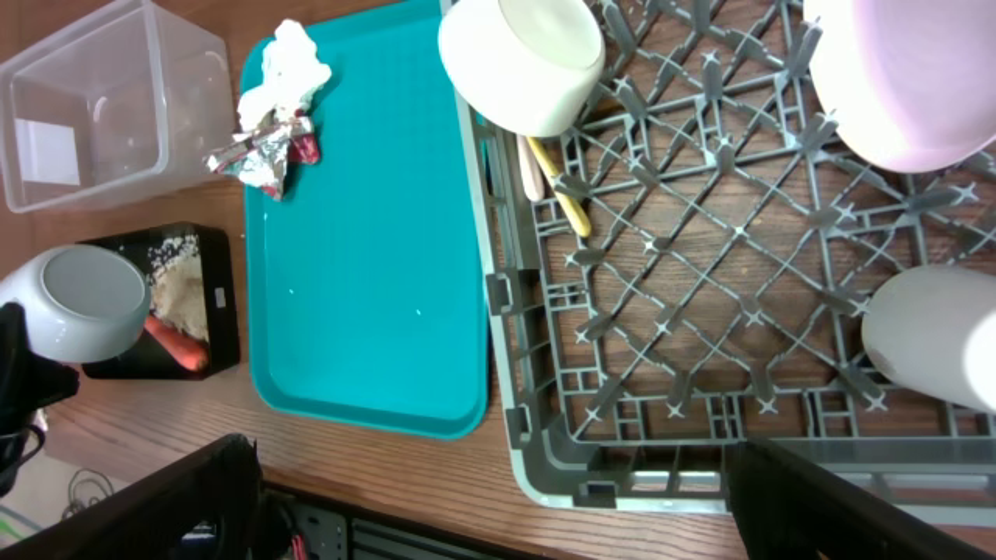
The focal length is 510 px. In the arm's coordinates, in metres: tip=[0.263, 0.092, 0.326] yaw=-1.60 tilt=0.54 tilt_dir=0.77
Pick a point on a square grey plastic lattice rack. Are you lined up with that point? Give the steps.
Square grey plastic lattice rack: pixel (676, 321)
Spot straight below the gripper: (661, 298)
Gap right in the picture ≈ 0.012 m
Gap up in the picture ≈ -0.018 m
Picture right, in the arm's axes = (cos(yaw), sin(yaw)) = (cos(-1.60), sin(-1.60)) = (-0.029, -1.000)
Picture up, in the arm's axes = (-sin(yaw), cos(yaw)) = (1.000, -0.029)
Move = gap right × picture right + gap up × picture up = 0.012 × (-0.029, -1.000) + (-0.018) × (1.000, -0.029) = (-0.018, -0.011) m
Goal = tip + move = (0.263, 0.092) + (-0.018, -0.011) = (0.245, 0.081) m
Length of the move = √((-0.018)² + (-0.011)²) = 0.021 m
Lined up (within 0.02 m)? 0.021 ≥ 0.02, so no
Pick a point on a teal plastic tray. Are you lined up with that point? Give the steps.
Teal plastic tray: pixel (368, 313)
Spot straight below the gripper: (661, 298)
Gap right in the picture ≈ -0.289 m
Gap up in the picture ≈ -0.030 m
Picture right, in the arm's axes = (cos(yaw), sin(yaw)) = (cos(-1.60), sin(-1.60)) = (-0.029, -1.000)
Picture up, in the arm's axes = (-sin(yaw), cos(yaw)) = (1.000, -0.029)
Move = gap right × picture right + gap up × picture up = -0.289 × (-0.029, -1.000) + (-0.030) × (1.000, -0.029) = (-0.022, 0.290) m
Goal = tip + move = (0.263, 0.092) + (-0.022, 0.290) = (0.241, 0.382) m
Length of the move = √((-0.022)² + 0.290²) = 0.291 m
Lined up (within 0.02 m)? 0.291 ≥ 0.02, so no
